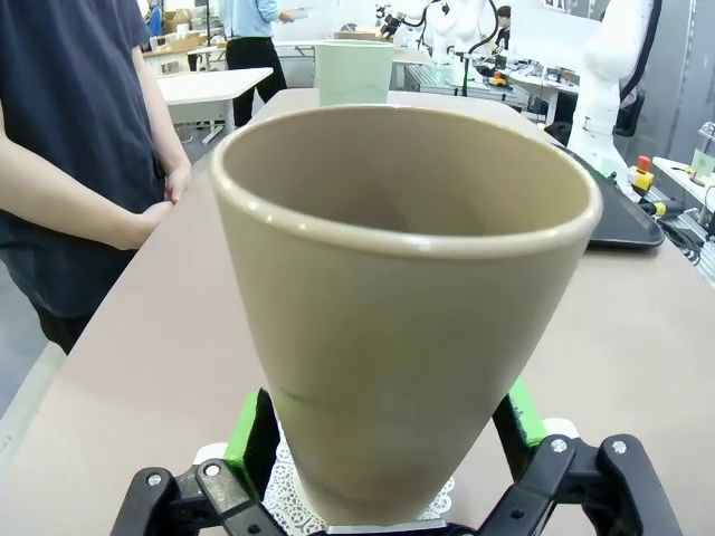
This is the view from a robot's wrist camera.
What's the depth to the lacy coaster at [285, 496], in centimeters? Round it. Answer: 17 cm.
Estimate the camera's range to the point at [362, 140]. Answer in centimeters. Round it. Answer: 11 cm.
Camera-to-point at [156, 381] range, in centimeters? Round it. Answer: 22 cm.
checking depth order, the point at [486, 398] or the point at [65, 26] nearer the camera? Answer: The point at [486, 398].
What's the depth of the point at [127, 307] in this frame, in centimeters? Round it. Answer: 27 cm.
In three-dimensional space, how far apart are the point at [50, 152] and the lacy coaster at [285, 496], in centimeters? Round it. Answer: 46 cm.
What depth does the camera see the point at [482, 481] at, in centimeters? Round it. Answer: 18 cm.
